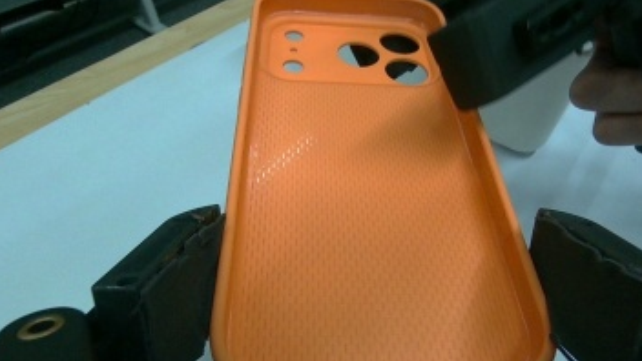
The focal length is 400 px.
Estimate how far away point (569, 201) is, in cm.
29.1
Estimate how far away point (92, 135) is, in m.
0.34
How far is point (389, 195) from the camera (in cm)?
11.2
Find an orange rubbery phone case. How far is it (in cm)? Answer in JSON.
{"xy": [380, 305], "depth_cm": 9.4}
